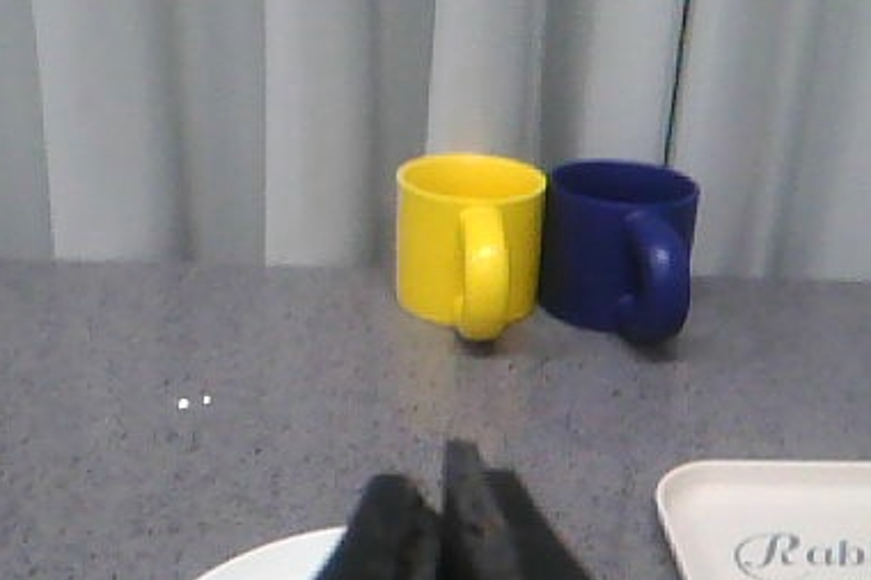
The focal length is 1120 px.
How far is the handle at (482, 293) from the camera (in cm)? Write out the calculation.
Actual span ≈ 7.3 cm
Edges: (482, 207), (482, 340)
Span in the image = 340 - 207 = 133 px
Distance = focal length · actual span / span in the image = 1120 · 7.3 / 133 = 61.5 cm
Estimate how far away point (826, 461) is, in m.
0.531
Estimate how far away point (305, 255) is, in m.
0.730
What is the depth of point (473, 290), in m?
0.595
